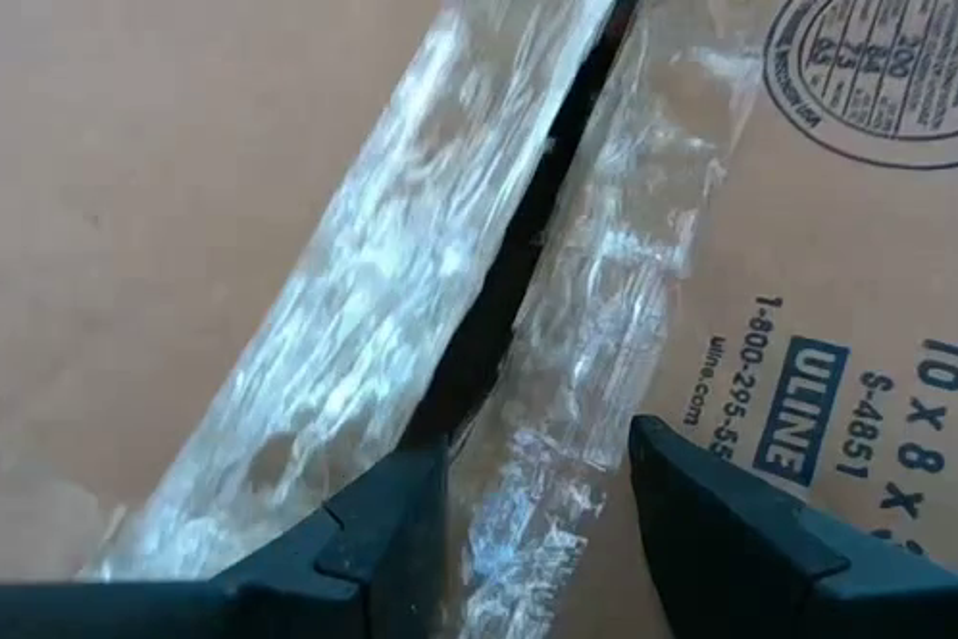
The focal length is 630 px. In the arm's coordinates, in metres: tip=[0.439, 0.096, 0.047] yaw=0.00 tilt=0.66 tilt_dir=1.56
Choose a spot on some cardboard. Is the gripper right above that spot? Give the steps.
Cardboard: at (112, 141)
Spot straight below the gripper: (541, 467)
Gap right in the image: about -0.110 m
Gap up in the image: about 0.088 m
Image right, in the arm's axes = (cos(yaw), sin(yaw)) = (cos(0.00), sin(0.00)) = (1.000, 0.000)
Image up, in the arm's axes = (-sin(yaw), cos(yaw)) = (0.000, 1.000)
Move = gap right * image right + gap up * image up = -0.110 * (1.000, 0.000) + 0.088 * (0.000, 1.000) = (-0.110, 0.088) m
Goal = tip + move = (0.439, 0.096) + (-0.110, 0.088) = (0.329, 0.184) m
Length of the move = sqrt((-0.110)^2 + 0.088^2) = 0.141 m
Lined up (within 0.02 m)? 0.141 >= 0.02, so no
